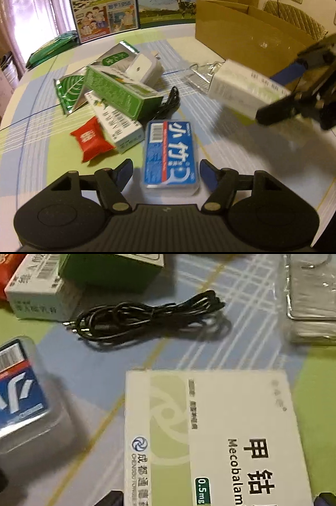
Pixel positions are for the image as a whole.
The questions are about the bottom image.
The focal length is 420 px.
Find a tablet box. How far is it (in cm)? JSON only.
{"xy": [223, 489], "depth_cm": 13.0}
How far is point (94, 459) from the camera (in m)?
0.197
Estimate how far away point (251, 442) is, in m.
0.140
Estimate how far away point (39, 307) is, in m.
0.231
